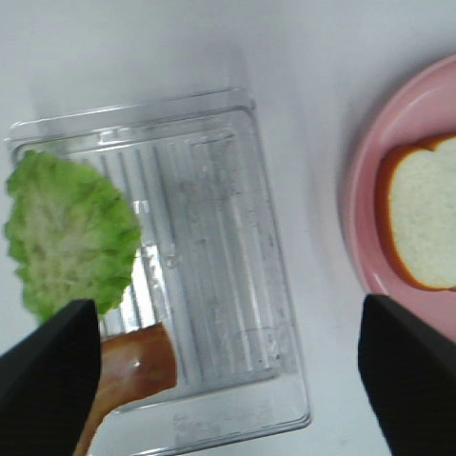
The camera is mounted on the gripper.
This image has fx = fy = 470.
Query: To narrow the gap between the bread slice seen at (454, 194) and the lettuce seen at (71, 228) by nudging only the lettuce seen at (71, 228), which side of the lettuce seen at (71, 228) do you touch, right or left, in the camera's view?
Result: Left.
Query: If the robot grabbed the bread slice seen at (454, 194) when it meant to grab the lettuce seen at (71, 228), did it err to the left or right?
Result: Right.
